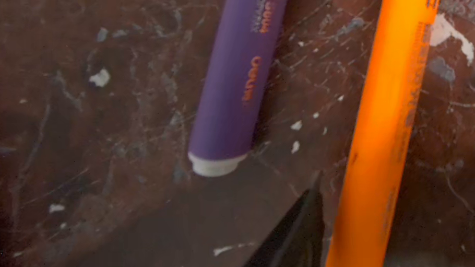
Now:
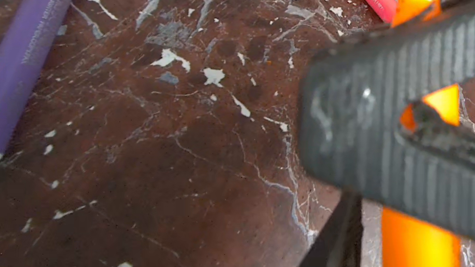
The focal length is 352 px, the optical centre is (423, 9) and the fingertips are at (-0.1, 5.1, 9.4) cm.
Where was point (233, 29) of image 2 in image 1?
out of view
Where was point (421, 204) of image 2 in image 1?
out of view
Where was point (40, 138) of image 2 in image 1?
[286, 129]
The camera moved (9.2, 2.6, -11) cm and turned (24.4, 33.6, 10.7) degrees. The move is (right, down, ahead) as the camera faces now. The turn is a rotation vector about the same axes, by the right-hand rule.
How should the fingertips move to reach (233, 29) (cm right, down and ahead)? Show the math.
Same point in image 1: out of view, so can't triangulate
Depth by eye ≈ 20.9 cm
Right of the camera = (x - centre x) · depth / focal length = (233 - 423) · 20.9 / 352 = -11.3 cm
Down from the camera = (y - centre y) · depth / focal length = (29 - 9) · 20.9 / 352 = 1.2 cm
Offset = (right, down, depth) - fingertips = (-11.3, 1.2, 20.9) - (-0.1, 5.1, 9.4) = (-11.2, -3.9, 11.5) cm
Between the fingers? no
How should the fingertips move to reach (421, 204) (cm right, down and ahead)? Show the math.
Same point in image 1: out of view, so can't triangulate
Depth by eye ≈ 5.4 cm
Right of the camera ≈ 0.0 cm
Down from the camera ≈ 2.8 cm
Offset = (right, down, depth) - fingertips = (0.0, 2.8, 5.4) - (-0.1, 5.1, 9.4) = (0.1, -2.3, -4.0) cm
Between the fingers? no
